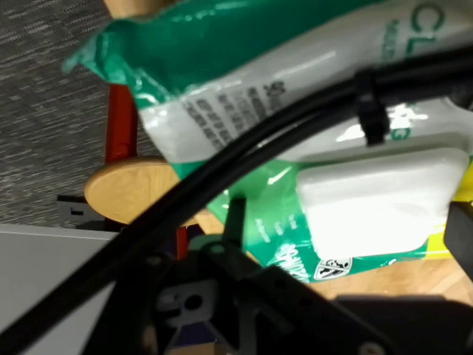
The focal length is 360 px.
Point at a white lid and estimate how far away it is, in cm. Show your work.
Location: (380, 202)
Endpoints: (305, 217), (453, 195)
Size in pixels = √((453 − 305)² + (217 − 195)²) = 150 px
True size ≈ 5.9 cm
Depth = focal length × true size / size in pixels = 360 × 5.9 / 150 = 14.2 cm
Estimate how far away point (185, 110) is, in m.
0.102
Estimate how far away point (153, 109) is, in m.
0.101
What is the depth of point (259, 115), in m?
0.105
